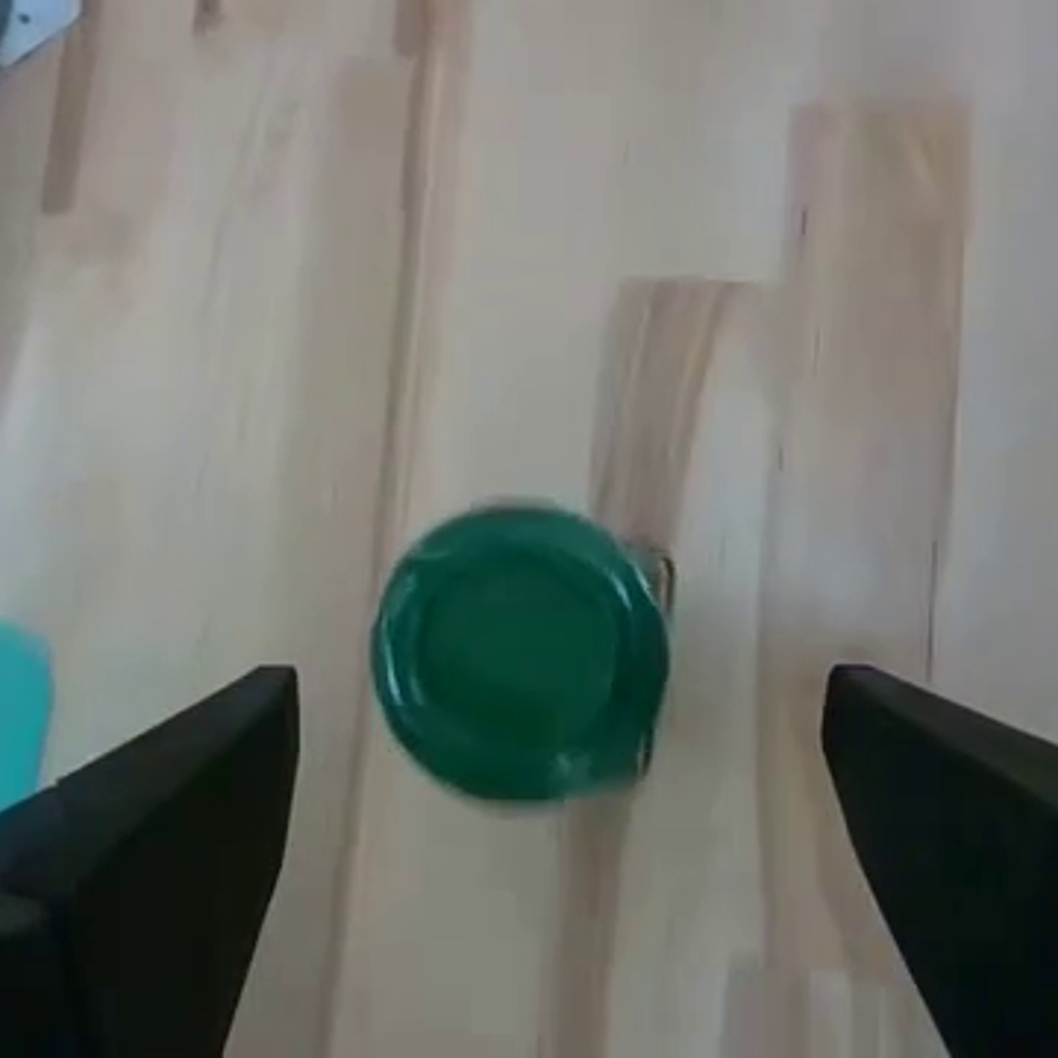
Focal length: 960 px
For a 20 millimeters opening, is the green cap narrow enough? No
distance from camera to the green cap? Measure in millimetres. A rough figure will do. 141
